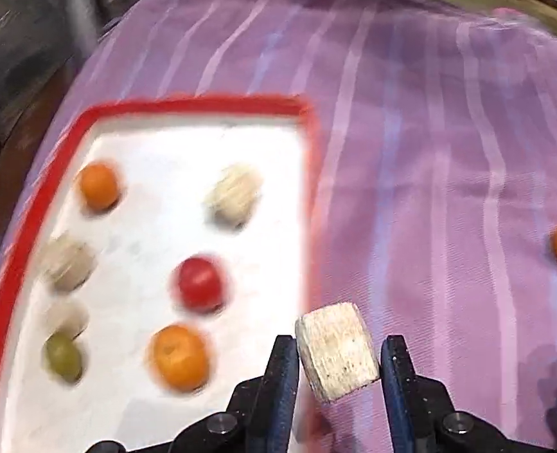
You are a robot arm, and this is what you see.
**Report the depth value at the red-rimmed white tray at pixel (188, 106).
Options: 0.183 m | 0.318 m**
0.318 m

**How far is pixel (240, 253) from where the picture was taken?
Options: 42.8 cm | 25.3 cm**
25.3 cm

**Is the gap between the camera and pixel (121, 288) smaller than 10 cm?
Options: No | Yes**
No

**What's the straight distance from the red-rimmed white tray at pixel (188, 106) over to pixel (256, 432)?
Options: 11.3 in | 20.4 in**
11.3 in

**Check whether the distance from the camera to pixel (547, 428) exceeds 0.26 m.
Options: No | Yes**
No

